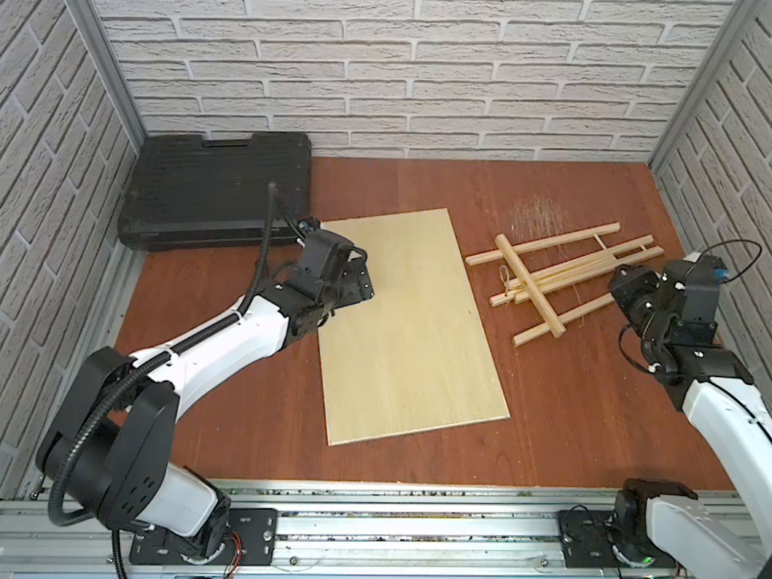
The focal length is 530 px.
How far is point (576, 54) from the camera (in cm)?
105.5
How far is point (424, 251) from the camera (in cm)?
107.0
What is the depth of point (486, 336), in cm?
95.5
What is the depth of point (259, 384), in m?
0.91
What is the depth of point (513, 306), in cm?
99.1
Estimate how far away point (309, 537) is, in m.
0.77
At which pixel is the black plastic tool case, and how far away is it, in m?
(188, 193), 1.073 m
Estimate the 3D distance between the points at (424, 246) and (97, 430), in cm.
74.3
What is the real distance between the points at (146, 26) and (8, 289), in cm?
53.0
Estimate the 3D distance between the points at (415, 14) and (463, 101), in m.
0.24
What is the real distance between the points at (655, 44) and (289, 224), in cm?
80.1
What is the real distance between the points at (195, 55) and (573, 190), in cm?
85.8
